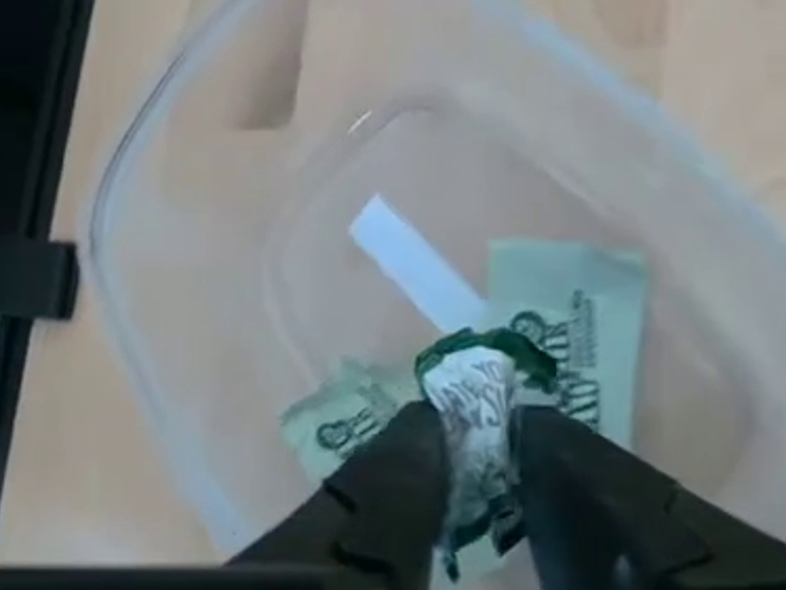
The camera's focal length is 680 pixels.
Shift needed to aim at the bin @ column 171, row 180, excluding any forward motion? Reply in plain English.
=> The offset is 0.080 m left and 0.021 m up.
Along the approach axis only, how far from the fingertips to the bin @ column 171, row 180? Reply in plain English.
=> Around 0.105 m to go.
